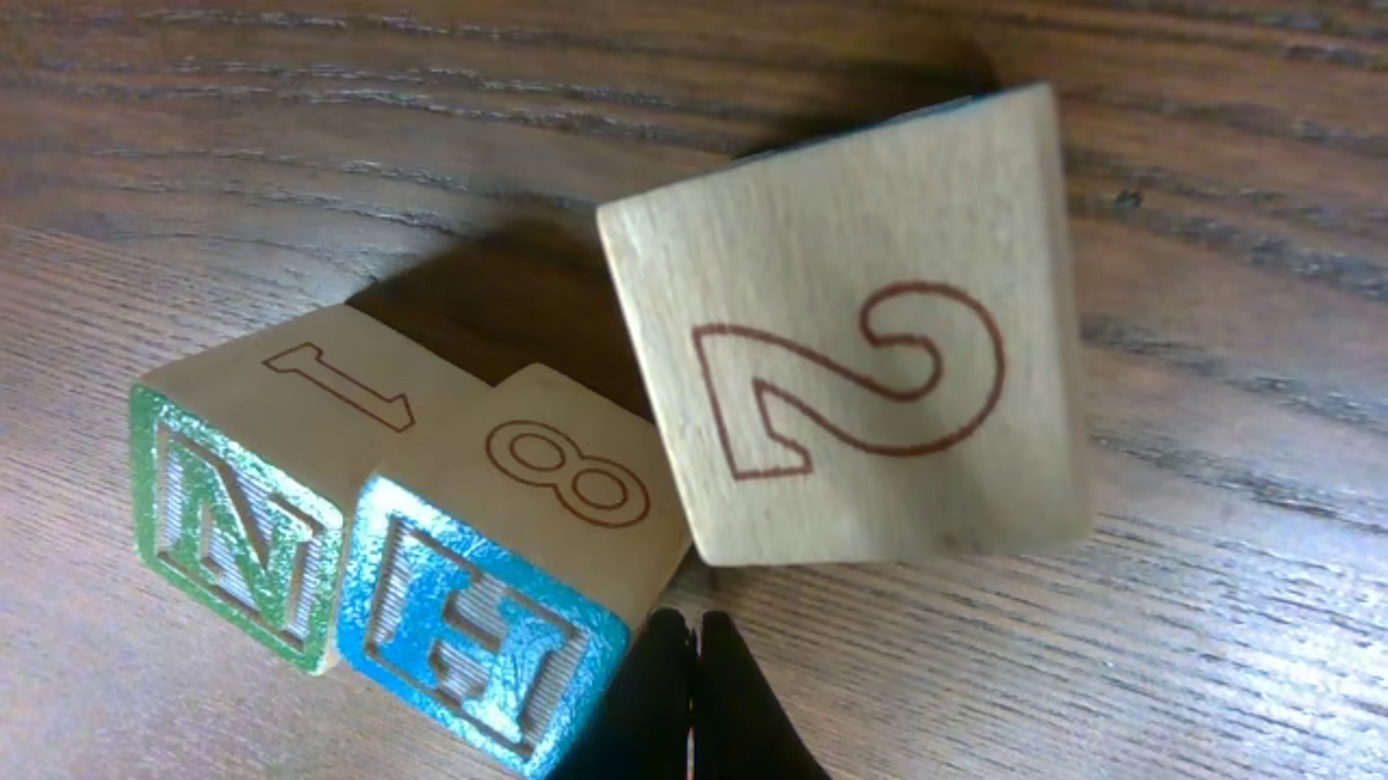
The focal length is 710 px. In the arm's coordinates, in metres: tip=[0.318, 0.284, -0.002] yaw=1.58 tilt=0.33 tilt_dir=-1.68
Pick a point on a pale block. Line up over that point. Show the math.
Pale block: pixel (846, 284)
Going straight down, the gripper lands at: (700, 616)
Error right in the image ≈ 0.019 m
Error up in the image ≈ 0.055 m
Image right, in the arm's axes = (cos(yaw), sin(yaw)) = (cos(1.58), sin(1.58)) = (-0.009, 1.000)
Image up, in the arm's axes = (-sin(yaw), cos(yaw)) = (-1.000, -0.009)
Move = error right * image right + error up * image up = 0.019 * (-0.009, 1.000) + 0.055 * (-1.000, -0.009) = (-0.055, 0.019) m
Target = tip + move = (0.318, 0.284) + (-0.055, 0.019) = (0.263, 0.303) m
Length of the move = sqrt((-0.055)^2 + 0.019^2) = 0.058 m
Lined up already (within 0.02 m)? 0.058 >= 0.02, so no
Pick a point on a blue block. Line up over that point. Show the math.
Blue block: pixel (469, 631)
Going straight down, the gripper lands at: (700, 616)
Error right in the image ≈ -0.015 m
Error up in the image ≈ 0.018 m, ignoring height (the point only appears below the landing spot because of the viewpoint)
Image right, in the arm's axes = (cos(yaw), sin(yaw)) = (cos(1.58), sin(1.58)) = (-0.009, 1.000)
Image up, in the arm's axes = (-sin(yaw), cos(yaw)) = (-1.000, -0.009)
Move = error right * image right + error up * image up = -0.015 * (-0.009, 1.000) + 0.018 * (-1.000, -0.009) = (-0.018, -0.015) m
Target = tip + move = (0.318, 0.284) + (-0.018, -0.015) = (0.300, 0.269) m
Length of the move = sqrt((-0.018)^2 + (-0.015)^2) = 0.023 m
Lined up already (within 0.02 m)? 0.023 >= 0.02, so no
